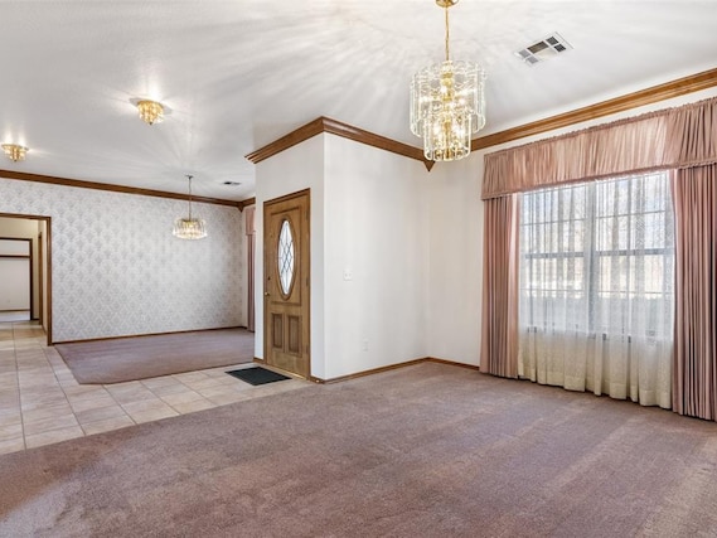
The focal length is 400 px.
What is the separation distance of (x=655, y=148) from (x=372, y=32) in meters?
2.71

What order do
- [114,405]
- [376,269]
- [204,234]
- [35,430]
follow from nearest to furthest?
[35,430]
[114,405]
[376,269]
[204,234]

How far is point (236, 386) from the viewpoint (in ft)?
14.3

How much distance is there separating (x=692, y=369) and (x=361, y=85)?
3.73 m

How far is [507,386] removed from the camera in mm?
4408

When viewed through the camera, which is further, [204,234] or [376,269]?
[204,234]

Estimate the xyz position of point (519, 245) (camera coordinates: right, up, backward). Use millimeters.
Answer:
(1808, 269, -4636)

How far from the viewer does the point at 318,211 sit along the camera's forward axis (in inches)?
180

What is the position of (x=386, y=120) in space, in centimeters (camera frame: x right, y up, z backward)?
(30, 165, -450)

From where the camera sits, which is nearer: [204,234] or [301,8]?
[301,8]

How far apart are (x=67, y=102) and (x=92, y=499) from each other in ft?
12.3

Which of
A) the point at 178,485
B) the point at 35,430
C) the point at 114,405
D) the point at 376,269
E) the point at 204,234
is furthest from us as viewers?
the point at 204,234

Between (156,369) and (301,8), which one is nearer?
(301,8)

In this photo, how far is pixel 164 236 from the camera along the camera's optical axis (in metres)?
8.13

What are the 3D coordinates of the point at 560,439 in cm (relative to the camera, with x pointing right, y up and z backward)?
(147, -125, -303)

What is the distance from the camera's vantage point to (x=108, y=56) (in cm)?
311

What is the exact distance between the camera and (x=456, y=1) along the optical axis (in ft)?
8.31

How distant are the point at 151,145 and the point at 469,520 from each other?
5487mm

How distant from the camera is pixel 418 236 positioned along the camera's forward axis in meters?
5.57

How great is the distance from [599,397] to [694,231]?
1719 millimetres

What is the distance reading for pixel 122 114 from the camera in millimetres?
4241

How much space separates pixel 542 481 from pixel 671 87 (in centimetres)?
356

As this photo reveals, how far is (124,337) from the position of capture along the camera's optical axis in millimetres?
7554
